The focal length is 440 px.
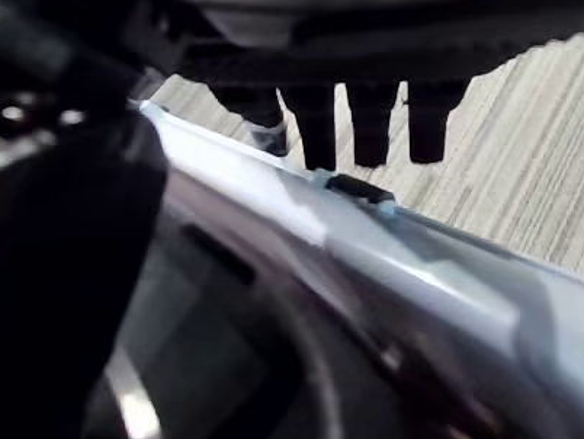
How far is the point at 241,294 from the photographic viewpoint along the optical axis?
0.395 ft

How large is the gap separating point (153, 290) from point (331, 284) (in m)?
0.059

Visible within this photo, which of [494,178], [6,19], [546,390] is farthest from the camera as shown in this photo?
[494,178]

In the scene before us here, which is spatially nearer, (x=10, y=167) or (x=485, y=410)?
(x=10, y=167)

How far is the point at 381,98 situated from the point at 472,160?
626mm

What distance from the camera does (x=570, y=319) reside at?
0.080 metres

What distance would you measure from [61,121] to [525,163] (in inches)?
28.22

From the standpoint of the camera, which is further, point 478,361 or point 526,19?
point 478,361

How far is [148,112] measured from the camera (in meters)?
0.217

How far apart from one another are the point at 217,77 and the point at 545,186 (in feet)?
2.228

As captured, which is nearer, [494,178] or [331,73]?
[331,73]

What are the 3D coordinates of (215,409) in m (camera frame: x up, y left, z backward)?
(-0.045, 0.018, -0.110)

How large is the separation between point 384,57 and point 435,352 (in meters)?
0.069

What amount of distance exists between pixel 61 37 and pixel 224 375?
0.087 meters

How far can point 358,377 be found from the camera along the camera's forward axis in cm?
10.1

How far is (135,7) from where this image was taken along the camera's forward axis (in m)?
0.050

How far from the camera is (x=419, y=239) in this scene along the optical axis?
10.9cm

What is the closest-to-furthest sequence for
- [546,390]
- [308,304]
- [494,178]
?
[546,390]
[308,304]
[494,178]

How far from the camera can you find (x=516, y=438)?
8.4 centimetres

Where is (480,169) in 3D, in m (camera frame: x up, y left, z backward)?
(0.079, -0.302, -0.693)

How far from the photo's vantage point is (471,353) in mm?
92

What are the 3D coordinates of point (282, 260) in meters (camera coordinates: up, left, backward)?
(-0.012, 0.002, -0.122)

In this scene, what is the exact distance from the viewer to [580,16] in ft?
0.167
